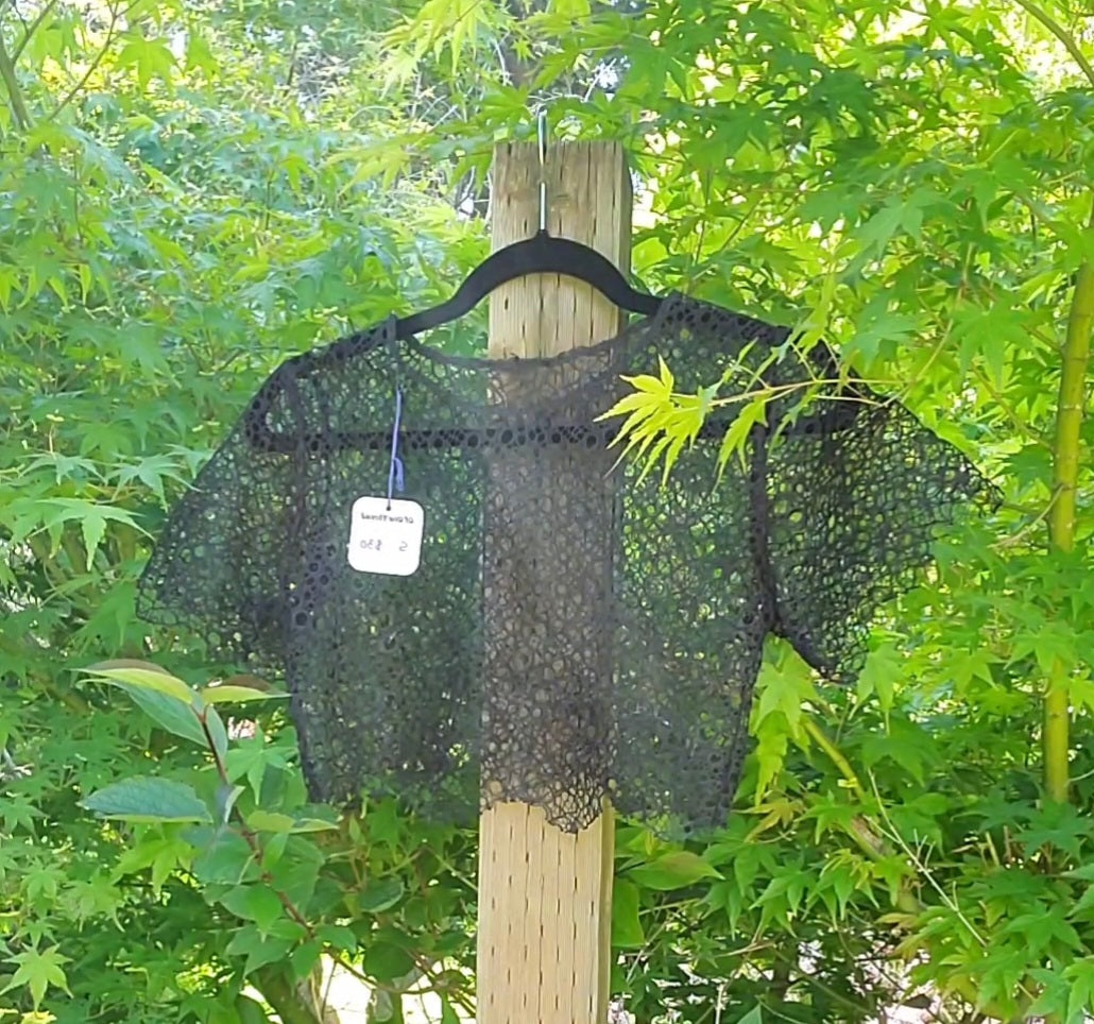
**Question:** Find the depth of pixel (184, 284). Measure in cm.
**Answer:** I'd say 173.1 cm.

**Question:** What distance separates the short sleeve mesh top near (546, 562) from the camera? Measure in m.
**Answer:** 1.354 m.

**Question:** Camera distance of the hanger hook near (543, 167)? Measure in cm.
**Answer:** I'd estimate 137.4 cm.

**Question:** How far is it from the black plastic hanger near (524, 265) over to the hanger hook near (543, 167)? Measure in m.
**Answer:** Approximately 0.075 m.

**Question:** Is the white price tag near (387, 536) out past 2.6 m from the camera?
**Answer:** no

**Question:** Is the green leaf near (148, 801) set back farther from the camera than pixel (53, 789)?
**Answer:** no

